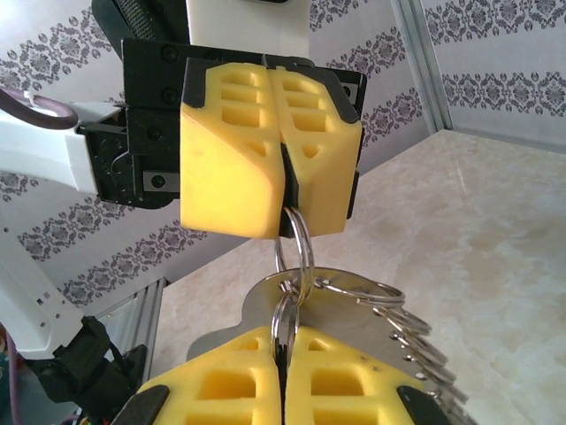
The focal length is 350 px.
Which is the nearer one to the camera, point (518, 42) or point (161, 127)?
point (161, 127)

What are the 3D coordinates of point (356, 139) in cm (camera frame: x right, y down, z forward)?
(2.0, -2.1, 9.5)

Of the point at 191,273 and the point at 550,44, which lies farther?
the point at 191,273

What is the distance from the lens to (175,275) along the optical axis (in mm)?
797

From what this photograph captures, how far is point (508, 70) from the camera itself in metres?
0.572

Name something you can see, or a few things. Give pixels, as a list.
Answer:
- flat silver plate [252,312]
- small split ring [283,312]

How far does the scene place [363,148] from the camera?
0.795m

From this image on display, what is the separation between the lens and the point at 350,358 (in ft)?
0.240

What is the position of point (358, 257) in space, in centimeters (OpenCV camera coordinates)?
(11.5, 6.3, 53.3)

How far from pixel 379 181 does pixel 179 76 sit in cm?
61.6

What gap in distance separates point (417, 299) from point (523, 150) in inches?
13.52

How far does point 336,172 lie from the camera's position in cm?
9.0

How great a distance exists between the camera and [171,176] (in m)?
0.156

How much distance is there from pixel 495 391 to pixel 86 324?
1.547 ft

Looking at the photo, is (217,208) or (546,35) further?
(546,35)

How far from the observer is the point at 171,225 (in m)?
0.754

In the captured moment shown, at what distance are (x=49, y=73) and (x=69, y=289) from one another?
0.441 m

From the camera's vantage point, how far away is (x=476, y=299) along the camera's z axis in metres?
0.378
